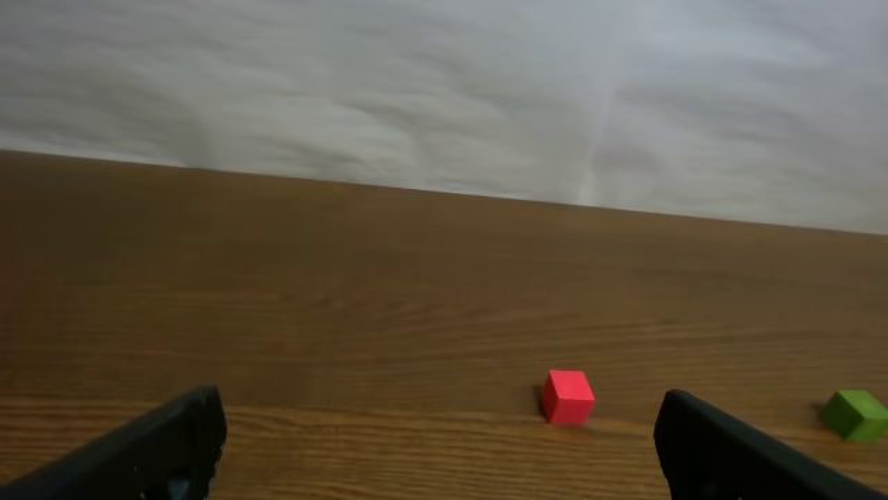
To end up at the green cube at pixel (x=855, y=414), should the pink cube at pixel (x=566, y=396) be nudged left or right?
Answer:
Right.
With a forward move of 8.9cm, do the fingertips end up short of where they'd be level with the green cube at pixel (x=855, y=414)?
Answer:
Yes.
